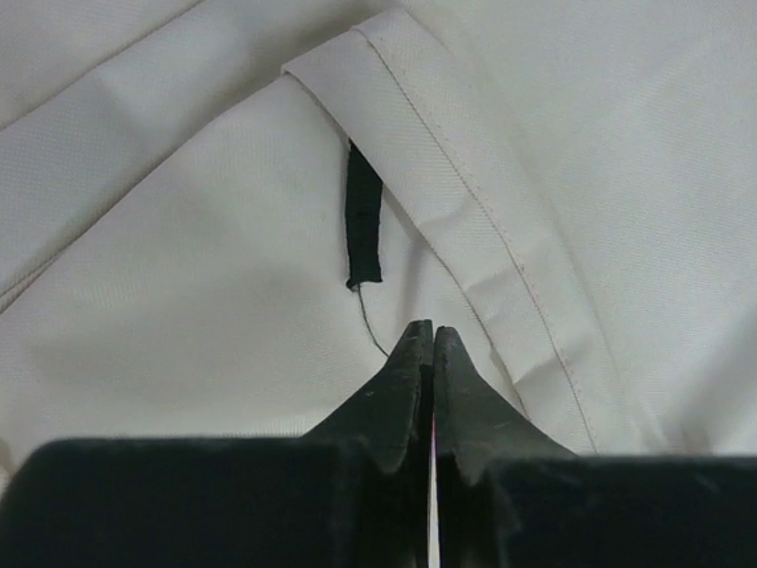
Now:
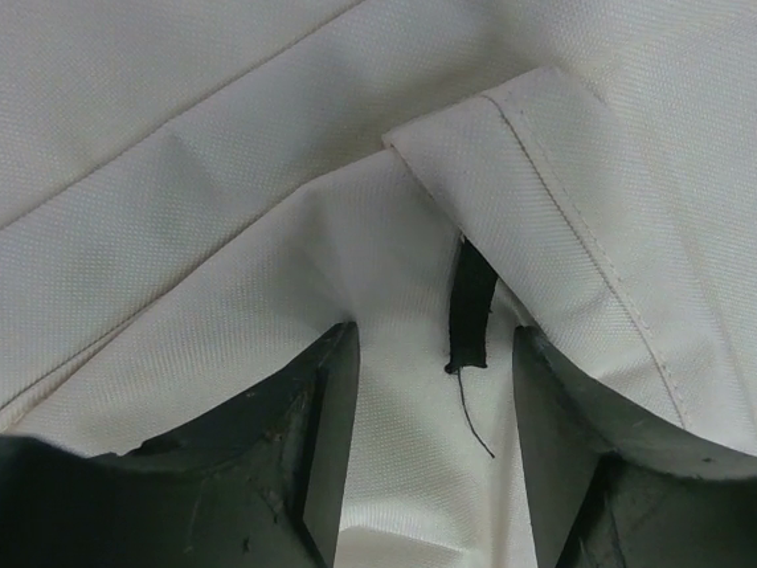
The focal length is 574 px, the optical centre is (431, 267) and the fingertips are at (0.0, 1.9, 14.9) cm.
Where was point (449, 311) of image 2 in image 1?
[345, 227]
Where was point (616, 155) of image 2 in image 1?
[460, 86]
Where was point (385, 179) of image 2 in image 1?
[286, 103]
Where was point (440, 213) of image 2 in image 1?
[332, 131]
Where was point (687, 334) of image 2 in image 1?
[536, 237]
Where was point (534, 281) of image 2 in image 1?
[413, 189]
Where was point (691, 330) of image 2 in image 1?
[538, 234]
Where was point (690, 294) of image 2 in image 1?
[529, 200]
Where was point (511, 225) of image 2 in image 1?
[392, 138]
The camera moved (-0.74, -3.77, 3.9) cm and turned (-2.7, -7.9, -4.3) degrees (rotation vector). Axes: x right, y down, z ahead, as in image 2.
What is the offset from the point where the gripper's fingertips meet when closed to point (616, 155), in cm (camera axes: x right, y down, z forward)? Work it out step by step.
Same point in image 1: (460, 86)
Lens distortion: small
With the camera's turn undone = (460, 86) rotated by (2.7, 7.9, 4.3) degrees = (557, 58)
Disparity in y = 58 − 155 = -97 px
Pixels from centre = 58 − 267 = -209 px
Depth = (focal length × move down − pixels from centre × move ahead) ÷ disparity = (574 × (-3.77) − (-209) × 3.9) ÷ (-97) = (-2163.98 − (-815.1)) ÷ (-97) = -1348.88 ÷ (-97) = 13.9 cm
Right of the camera = (x − centre x) × depth ÷ focal length = (616 − 431) × 13.9 ÷ 574 = 4.5 cm
Down from the camera = (y − centre y) × depth ÷ focal length = (155 − 267) × 13.9 ÷ 574 = -2.7 cm
From the fingertips = (right, down, depth) − fingertips = (4.5, -2.7, 13.9) − (0.0, 1.9, 14.9) = (4.5, -4.6, -1.0) cm
Is that point where the fingertips would close? no
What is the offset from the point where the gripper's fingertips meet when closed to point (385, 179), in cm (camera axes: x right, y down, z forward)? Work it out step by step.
Same point in image 1: (286, 103)
Lens distortion: small
With the camera's turn undone = (286, 103) rotated by (2.7, 7.9, 4.3) degrees = (380, 70)
Disparity in y = 70 − 179 = -109 px
Pixels from centre = 70 − 267 = -197 px
Depth = (focal length × move down − pixels from centre × move ahead) ÷ disparity = (574 × (-3.77) − (-197) × 3.9) ÷ (-109) = (-2163.98 − (-768.3)) ÷ (-109) = -1395.68 ÷ (-109) = 12.8 cm
Right of the camera = (x − centre x) × depth ÷ focal length = (385 − 431) × 12.8 ÷ 574 = -1.0 cm
Down from the camera = (y − centre y) × depth ÷ focal length = (179 − 267) × 12.8 ÷ 574 = -2.0 cm
From the fingertips = (right, down, depth) − fingertips = (-1.0, -2.0, 12.8) − (0.0, 1.9, 14.9) = (-1.0, -3.9, -2.1) cm
Is that point where the fingertips would close? no
